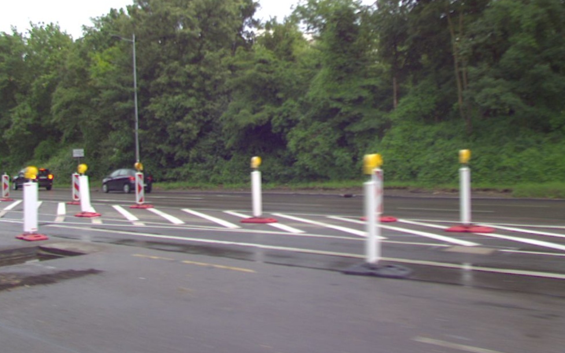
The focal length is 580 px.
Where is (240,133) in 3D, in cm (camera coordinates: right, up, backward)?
(-256, 252, -3432)

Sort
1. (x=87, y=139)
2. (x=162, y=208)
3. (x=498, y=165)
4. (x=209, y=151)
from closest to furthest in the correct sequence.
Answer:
(x=162, y=208)
(x=498, y=165)
(x=209, y=151)
(x=87, y=139)

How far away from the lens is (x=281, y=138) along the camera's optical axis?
33.9 meters

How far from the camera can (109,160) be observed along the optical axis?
4092 cm

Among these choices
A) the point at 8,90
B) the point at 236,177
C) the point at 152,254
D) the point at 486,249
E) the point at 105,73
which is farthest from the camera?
the point at 8,90

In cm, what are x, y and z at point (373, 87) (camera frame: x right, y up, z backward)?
(470, 448, -3004)

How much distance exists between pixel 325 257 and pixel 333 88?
70.9 ft

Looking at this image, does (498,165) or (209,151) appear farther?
(209,151)

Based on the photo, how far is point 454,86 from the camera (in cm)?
3090

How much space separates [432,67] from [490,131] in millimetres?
7186

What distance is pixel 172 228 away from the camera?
14.2 meters

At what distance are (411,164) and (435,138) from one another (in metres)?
1.85

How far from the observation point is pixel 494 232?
11186 mm

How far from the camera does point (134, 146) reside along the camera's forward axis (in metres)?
40.6

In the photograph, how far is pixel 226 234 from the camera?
41.5ft

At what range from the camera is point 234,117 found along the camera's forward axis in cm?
3200

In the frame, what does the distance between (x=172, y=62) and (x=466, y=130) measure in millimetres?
19562

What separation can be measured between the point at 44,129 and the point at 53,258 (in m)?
51.5

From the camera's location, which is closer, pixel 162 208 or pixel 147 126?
pixel 162 208

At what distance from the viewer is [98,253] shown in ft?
34.3

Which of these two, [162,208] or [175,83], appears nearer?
[162,208]

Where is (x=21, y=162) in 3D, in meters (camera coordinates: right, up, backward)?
(-27.31, 1.46, -59.37)

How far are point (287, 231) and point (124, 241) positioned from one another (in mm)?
3508
